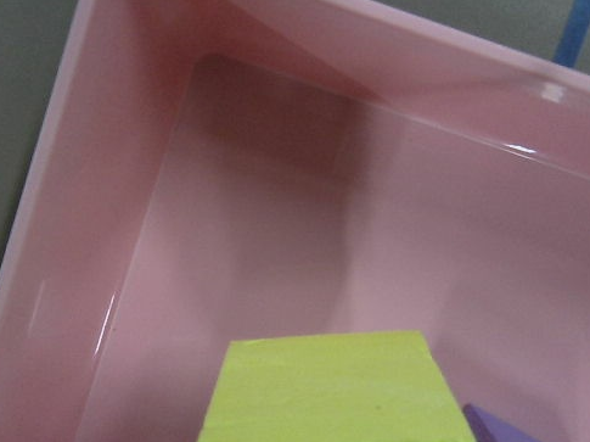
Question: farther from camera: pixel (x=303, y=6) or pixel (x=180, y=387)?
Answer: Pixel (x=180, y=387)

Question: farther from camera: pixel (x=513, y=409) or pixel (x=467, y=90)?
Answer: Pixel (x=513, y=409)

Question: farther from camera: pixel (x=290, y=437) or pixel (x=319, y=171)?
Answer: Pixel (x=319, y=171)

